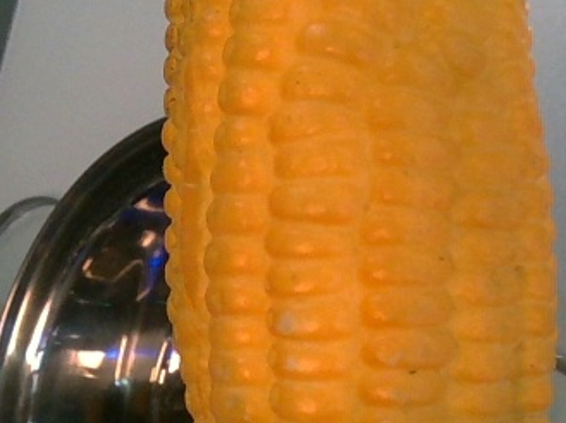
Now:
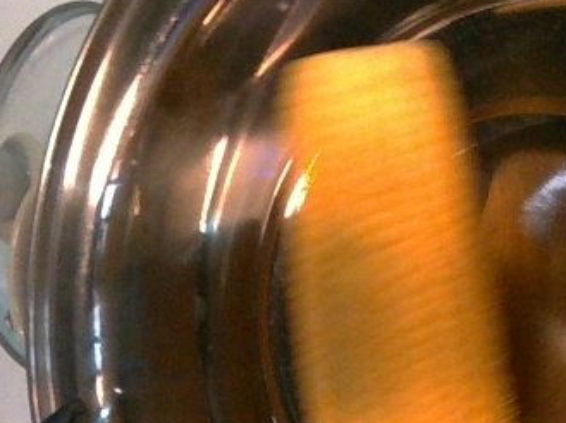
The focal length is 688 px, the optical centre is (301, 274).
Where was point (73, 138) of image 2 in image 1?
[17, 315]
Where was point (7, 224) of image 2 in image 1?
out of view
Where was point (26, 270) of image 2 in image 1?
out of view
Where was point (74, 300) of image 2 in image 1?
out of view
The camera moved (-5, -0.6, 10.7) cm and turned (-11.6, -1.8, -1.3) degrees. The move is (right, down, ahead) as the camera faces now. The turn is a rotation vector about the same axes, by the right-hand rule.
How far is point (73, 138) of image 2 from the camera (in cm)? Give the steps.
Match in image 1: (17, 315)
Lens distortion: small
With the camera's turn undone = (17, 315) rotated by (11.6, 1.8, 1.3) degrees = (40, 169)
Shift in x = 40 - 73 = -33 px
Pixels from centre = 40 - 301 = -261 px
Depth = (focal length * move right - pixels from centre * move ahead) / shift = (688 * (-5) - (-261) * 10.7) / (-33) = (-3440 - (-2792.7)) / (-33) = -647.3 / (-33) = 19.6 cm
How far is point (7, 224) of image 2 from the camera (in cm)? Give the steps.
Match in image 1: out of view, so can't triangulate
Depth by eye ≈ 39.4 cm
